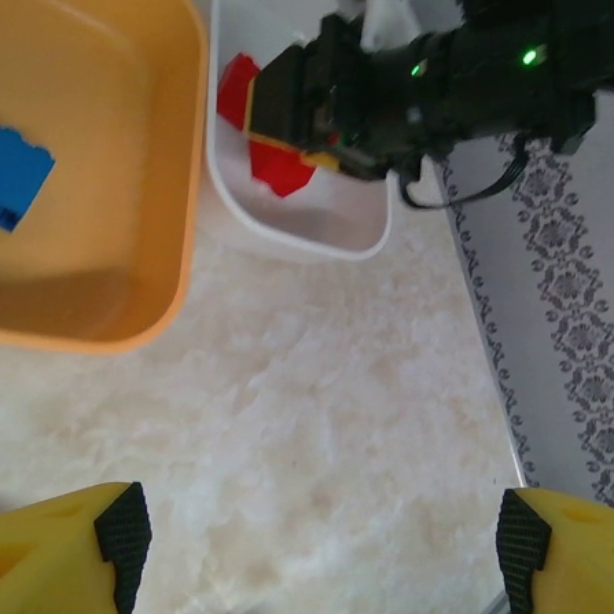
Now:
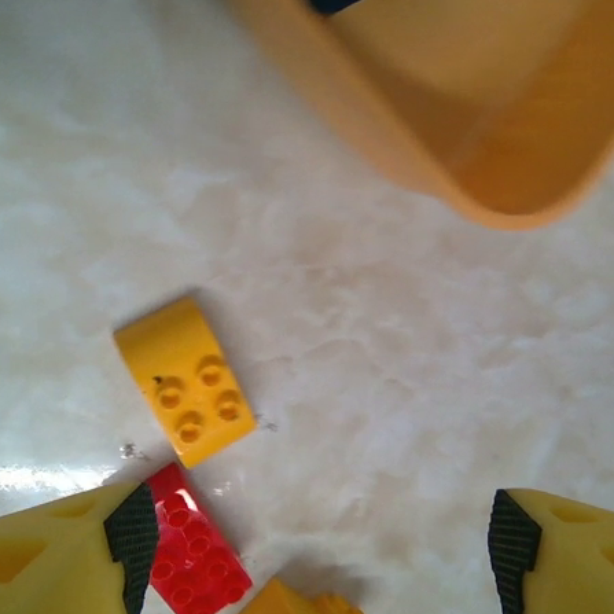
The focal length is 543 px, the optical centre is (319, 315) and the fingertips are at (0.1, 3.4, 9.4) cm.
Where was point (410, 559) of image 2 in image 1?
[278, 573]
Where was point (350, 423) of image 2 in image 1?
[161, 511]
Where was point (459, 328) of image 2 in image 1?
[200, 401]
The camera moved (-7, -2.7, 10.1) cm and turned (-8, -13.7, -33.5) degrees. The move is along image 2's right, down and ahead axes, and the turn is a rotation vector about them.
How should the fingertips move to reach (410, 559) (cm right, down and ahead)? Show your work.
Same point in image 1: (278, 573)
Lens distortion: small
Corrected for the turn = (278, 573) rotated by (8, 13.7, 33.5) degrees = (294, 461)
Parallax in x = 294 - 410 = -116 px
Pixels from centre = 294 - 319 = -25 px
Depth = (focal length × move right - pixels from centre × move ahead) / parallax = (543 × (-7) - (-25) × 10.1) / (-116) = (-3801 - (-252.5)) / (-116) = -3548.5 / (-116) = 30.6 cm
Right of the camera ≈ 5.2 cm
Down from the camera ≈ 13.9 cm
Offset = (right, down, depth) - fingertips = (5.2, 13.9, 30.6) - (0.1, 3.4, 9.4) = (5.1, 10.5, 21.2) cm
Is that point where the fingertips would close? no
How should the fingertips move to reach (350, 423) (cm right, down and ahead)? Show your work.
Same point in image 1: (161, 511)
Lens distortion: small
Corrected for the turn = (161, 511) rotated by (8, 13.7, 33.5) degrees = (237, 351)
Parallax in x = 237 - 350 = -113 px
Pixels from centre = 237 - 319 = -82 px
Depth = (focal length × move right - pixels from centre × move ahead) / parallax = (543 × (-7) - (-82) × 10.1) / (-113) = (-3801 - (-828.2)) / (-113) = -2972.8 / (-113) = 26.3 cm
Right of the camera = (x - centre x) × depth / focal length = (350 - 319) × 26.3 / 543 = 1.5 cm
Down from the camera = (y - centre y) × depth / focal length = (423 - 315) × 26.3 / 543 = 5.2 cm
Offset = (right, down, depth) - fingertips = (1.5, 5.2, 26.3) - (0.1, 3.4, 9.4) = (1.4, 1.8, 16.9) cm
Is that point where the fingertips would close? no
